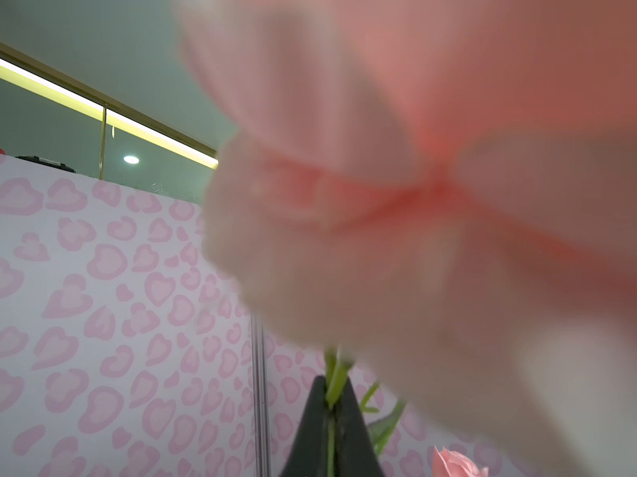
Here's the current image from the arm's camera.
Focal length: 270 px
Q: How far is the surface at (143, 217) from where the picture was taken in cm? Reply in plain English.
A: Approximately 64.6 centimeters.
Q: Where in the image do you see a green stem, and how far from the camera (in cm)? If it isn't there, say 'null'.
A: (336, 371), 8.7 centimeters
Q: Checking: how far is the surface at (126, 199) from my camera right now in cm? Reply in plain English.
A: It's 62.0 centimeters away.
